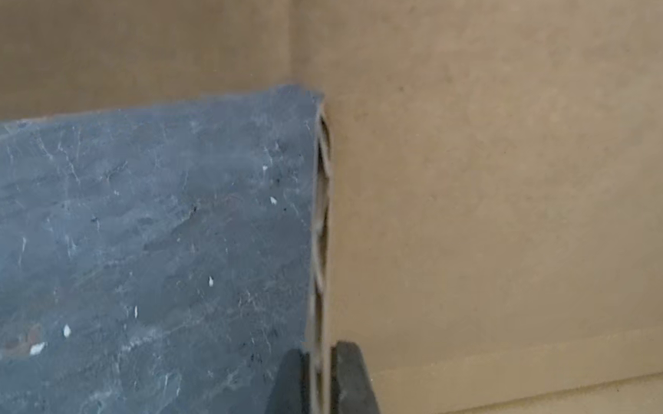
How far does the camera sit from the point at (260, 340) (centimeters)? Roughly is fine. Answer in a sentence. Looking through the camera, the point at (260, 340) is about 28 centimeters away.
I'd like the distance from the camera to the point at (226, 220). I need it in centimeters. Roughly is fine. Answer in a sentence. From the viewpoint of this photo, the point at (226, 220) is 32 centimeters away.
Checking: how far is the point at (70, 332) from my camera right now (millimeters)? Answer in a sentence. In this image, the depth of the point at (70, 332) is roughly 278 millimeters.
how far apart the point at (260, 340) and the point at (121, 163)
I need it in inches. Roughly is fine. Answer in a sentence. distance from the point at (260, 340) to the point at (121, 163) is roughly 6 inches
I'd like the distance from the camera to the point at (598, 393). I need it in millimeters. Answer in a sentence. The depth of the point at (598, 393) is 241 millimeters.
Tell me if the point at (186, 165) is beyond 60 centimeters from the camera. no
